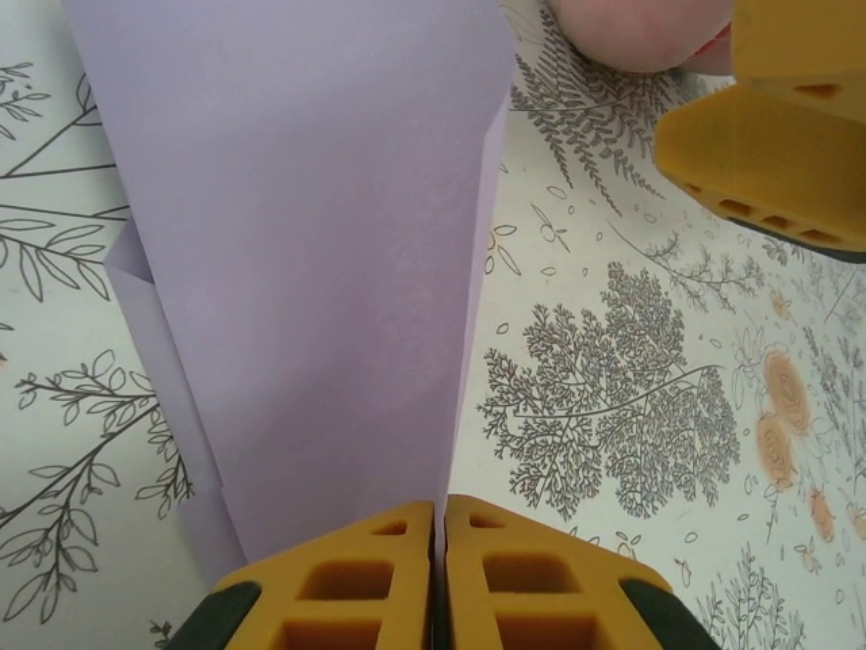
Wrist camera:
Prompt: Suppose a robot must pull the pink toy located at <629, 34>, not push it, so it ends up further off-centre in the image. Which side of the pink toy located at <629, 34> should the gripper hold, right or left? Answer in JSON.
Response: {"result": "right"}

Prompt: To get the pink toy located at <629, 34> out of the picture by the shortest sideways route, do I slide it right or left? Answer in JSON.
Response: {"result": "right"}

